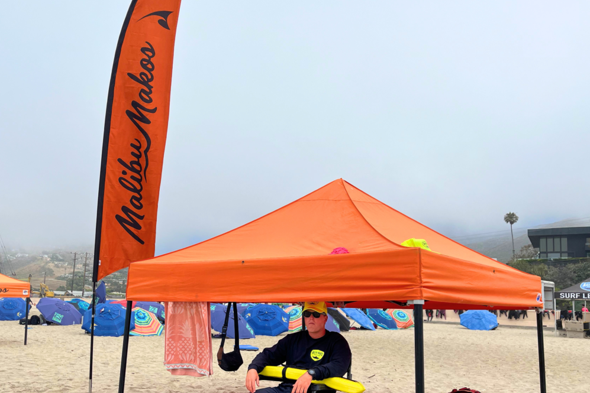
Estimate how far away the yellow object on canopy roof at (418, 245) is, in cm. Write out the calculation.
Edge pixels: (400, 243), (431, 249)
Real size: about 22.6 cm
Size in the image = sqrt((431 - 400)^2 + (249 - 243)^2) = 32 px
Focal length: about 460 px
Depth = focal length * real size / size in the image = 460 * 22.6 / 32 = 324.9 cm
